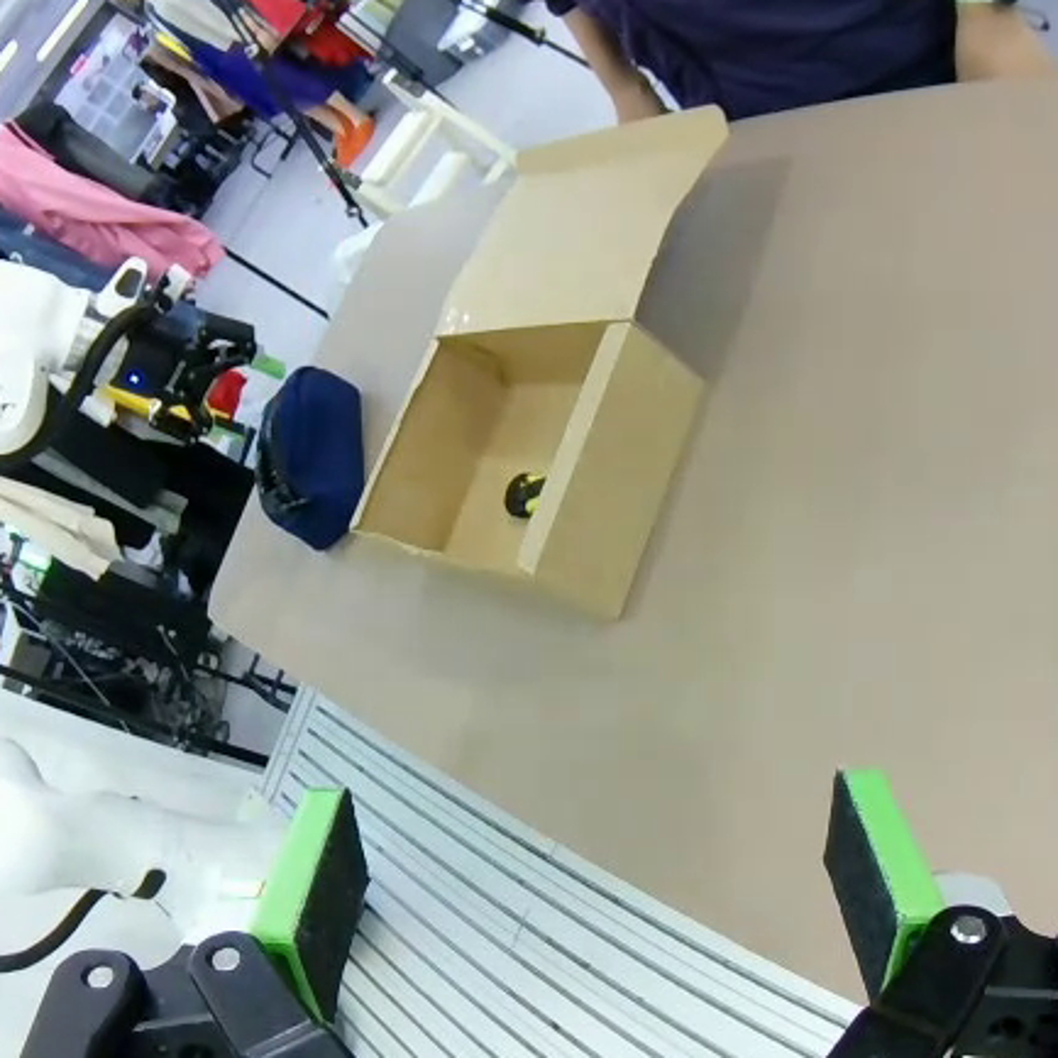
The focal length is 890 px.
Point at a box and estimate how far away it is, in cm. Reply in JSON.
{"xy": [543, 379], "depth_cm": 75.1}
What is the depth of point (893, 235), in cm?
54.6
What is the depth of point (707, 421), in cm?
60.4
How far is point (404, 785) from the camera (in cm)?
89.3
